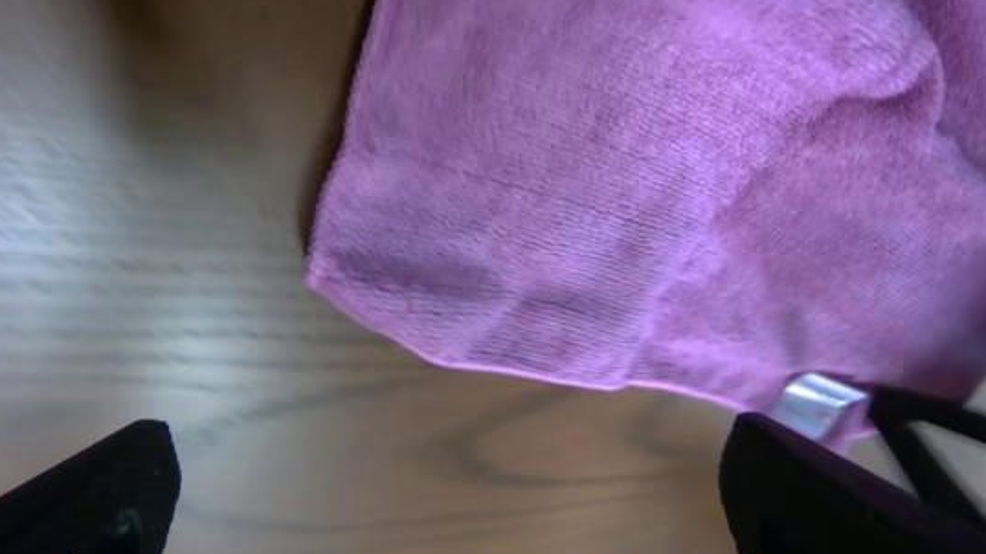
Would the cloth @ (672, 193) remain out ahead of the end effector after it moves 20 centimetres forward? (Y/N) N
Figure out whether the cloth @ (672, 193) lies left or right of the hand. right
